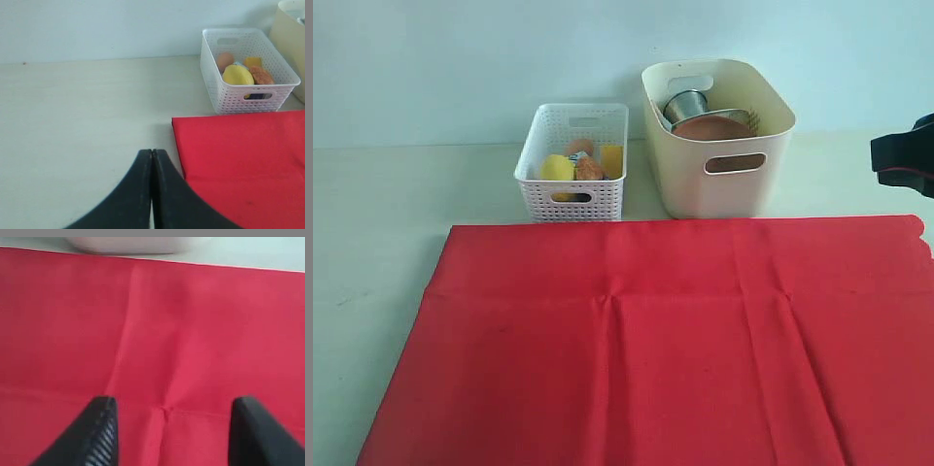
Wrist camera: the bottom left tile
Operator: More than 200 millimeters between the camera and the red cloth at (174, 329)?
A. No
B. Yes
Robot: B
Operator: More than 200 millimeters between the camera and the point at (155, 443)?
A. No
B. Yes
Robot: B
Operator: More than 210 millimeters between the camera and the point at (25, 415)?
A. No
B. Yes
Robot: B
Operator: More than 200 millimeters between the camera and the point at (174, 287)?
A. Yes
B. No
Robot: A
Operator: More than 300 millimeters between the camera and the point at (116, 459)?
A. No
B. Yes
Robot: A
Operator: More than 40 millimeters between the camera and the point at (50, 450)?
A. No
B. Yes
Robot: B
